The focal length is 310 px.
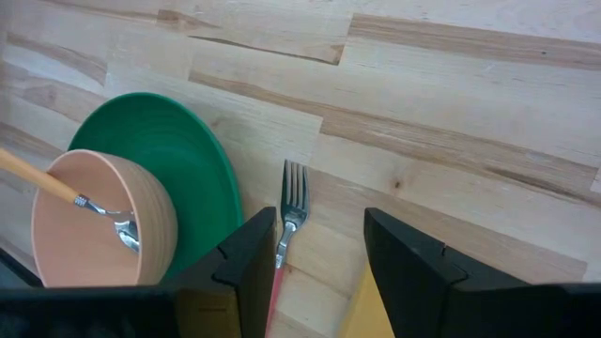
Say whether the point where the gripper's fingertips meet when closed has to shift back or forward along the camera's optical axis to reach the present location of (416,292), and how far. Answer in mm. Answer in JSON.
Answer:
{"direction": "back", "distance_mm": 37}

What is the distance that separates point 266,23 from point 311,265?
222 mm

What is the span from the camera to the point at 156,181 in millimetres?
278

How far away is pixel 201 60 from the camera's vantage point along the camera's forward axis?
1.019 feet

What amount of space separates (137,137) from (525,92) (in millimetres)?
354

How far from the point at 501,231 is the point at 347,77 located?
161mm

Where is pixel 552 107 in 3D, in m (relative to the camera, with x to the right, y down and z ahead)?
(0.166, -0.041, 0.198)

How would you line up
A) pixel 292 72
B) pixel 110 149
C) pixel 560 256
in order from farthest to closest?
pixel 110 149
pixel 292 72
pixel 560 256

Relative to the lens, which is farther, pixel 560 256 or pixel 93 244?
pixel 93 244

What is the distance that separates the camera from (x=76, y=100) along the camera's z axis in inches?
15.39

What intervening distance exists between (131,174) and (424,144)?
0.778 feet

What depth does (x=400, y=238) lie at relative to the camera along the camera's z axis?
0.080 meters

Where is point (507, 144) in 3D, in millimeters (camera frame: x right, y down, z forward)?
(143, -17, 208)

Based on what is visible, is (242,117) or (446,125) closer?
(446,125)

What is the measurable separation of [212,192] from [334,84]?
0.156 meters

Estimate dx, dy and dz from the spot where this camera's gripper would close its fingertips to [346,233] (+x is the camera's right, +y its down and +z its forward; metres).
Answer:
(0.029, 0.034, 0.144)

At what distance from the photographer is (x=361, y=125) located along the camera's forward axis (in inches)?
9.75

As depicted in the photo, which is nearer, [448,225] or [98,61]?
[448,225]

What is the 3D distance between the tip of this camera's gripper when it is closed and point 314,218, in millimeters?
157

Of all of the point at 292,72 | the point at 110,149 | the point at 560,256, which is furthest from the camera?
the point at 110,149

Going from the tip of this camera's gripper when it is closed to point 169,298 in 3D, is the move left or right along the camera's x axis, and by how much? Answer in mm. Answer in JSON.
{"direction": "left", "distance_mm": 25}

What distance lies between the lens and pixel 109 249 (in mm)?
332

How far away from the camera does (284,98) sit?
0.274 meters

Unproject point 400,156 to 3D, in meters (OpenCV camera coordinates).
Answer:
(0.078, -0.010, 0.236)

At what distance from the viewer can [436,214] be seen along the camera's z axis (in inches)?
8.91

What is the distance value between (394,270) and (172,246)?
0.247 meters

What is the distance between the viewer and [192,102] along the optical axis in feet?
1.035
